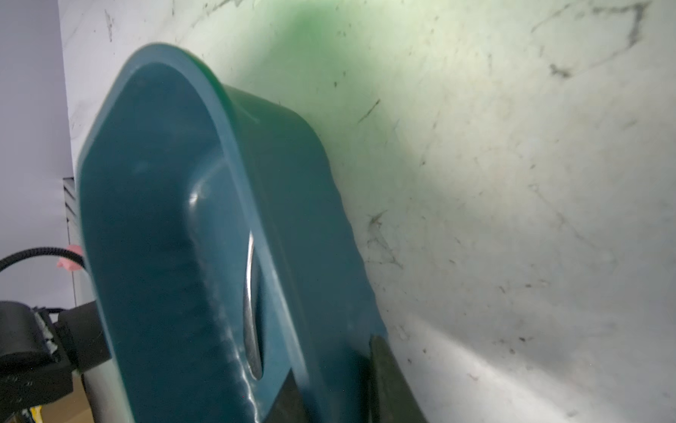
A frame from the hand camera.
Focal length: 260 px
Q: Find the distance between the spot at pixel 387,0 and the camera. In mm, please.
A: About 100 mm
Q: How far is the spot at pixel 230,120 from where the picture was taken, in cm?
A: About 7.1 cm
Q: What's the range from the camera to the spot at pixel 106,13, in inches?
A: About 9.8 in
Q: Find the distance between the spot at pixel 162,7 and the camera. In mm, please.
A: About 191 mm
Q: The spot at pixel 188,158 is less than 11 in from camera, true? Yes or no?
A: Yes
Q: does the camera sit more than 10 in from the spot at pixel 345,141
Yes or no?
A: No
